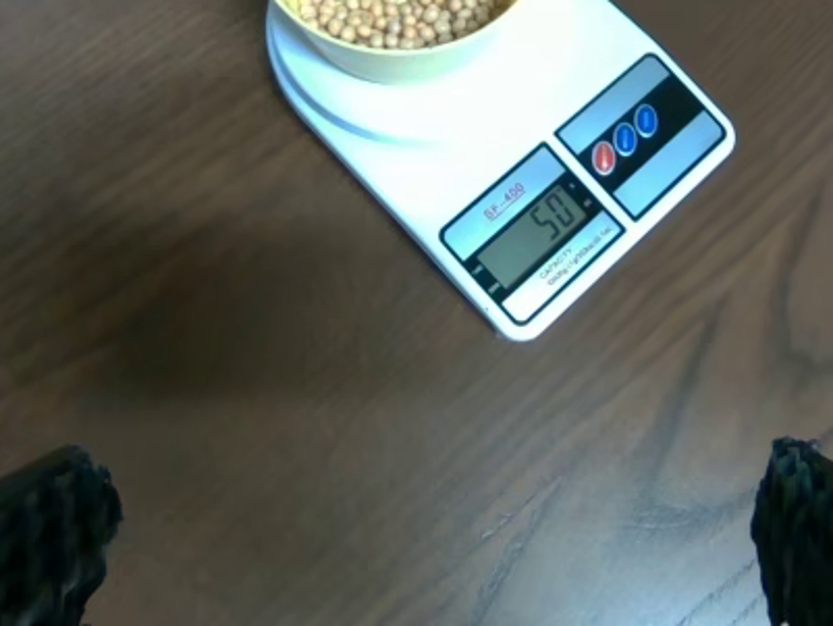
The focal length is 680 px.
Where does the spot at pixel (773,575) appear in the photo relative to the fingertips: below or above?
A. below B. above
A. below
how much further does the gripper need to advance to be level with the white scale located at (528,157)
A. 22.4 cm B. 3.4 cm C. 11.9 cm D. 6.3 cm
A. 22.4 cm
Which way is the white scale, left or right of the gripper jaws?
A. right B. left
A. right
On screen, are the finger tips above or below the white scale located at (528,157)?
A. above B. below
B. below
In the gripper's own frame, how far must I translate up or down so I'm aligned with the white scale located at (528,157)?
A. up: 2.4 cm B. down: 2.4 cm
B. down: 2.4 cm
